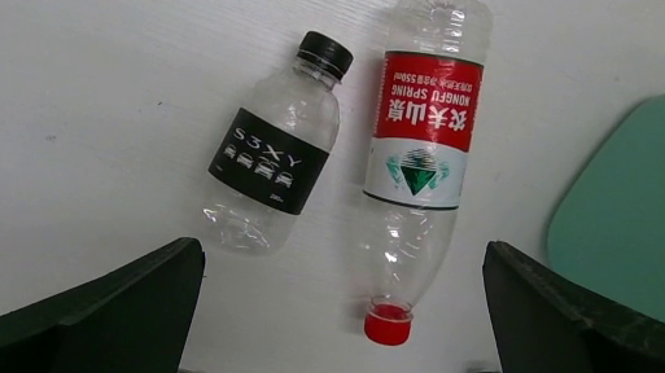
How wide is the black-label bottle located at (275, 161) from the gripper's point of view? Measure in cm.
5.7 cm
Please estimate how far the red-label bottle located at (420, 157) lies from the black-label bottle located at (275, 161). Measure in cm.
8.5 cm
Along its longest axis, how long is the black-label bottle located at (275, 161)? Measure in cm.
13.6 cm
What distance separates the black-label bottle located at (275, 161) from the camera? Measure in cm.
28.3 cm
